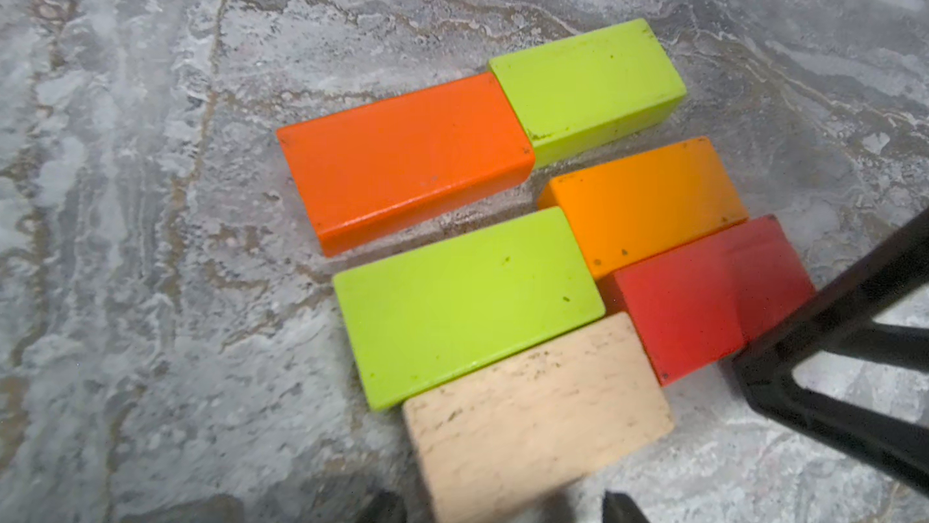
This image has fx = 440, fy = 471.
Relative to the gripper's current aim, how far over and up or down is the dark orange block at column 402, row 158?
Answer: Left by 2.4 cm and up by 6.4 cm
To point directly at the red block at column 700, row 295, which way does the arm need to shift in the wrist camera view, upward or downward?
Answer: Up
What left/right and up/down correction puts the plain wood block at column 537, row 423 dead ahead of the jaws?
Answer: Right by 0.7 cm and up by 2.1 cm
